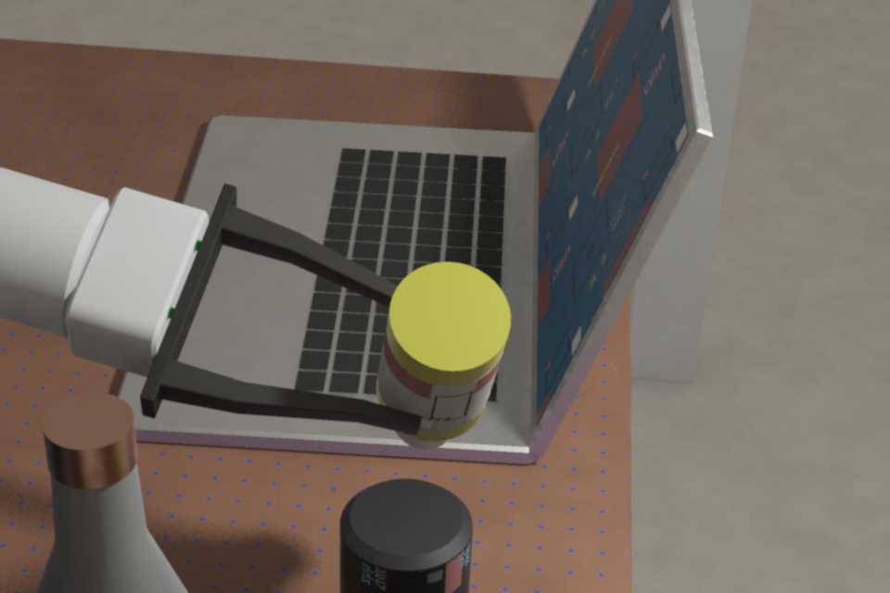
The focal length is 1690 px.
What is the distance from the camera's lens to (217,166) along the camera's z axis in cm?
112.2

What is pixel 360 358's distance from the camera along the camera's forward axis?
95.5 cm

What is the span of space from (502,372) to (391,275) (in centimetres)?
11.2

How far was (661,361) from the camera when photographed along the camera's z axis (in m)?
2.260

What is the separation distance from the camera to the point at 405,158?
1137mm

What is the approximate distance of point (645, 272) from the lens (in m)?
2.181

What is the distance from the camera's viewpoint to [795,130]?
2861mm

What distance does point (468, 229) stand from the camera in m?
1.069

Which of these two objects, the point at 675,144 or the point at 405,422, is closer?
the point at 405,422

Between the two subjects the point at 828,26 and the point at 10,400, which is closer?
the point at 10,400

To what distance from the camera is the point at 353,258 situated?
3.409 ft

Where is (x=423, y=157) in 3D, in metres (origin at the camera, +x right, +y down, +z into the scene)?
(-0.015, -0.093, 1.140)

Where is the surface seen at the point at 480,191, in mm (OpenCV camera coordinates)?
(23, -69, 1106)

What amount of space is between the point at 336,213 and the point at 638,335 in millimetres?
1210

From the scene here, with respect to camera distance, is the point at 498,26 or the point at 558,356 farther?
the point at 498,26

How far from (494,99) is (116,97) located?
0.273m

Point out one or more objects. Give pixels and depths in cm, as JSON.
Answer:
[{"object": "bottle", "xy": [442, 349], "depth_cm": 67.2}]

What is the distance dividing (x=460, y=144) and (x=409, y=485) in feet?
1.656
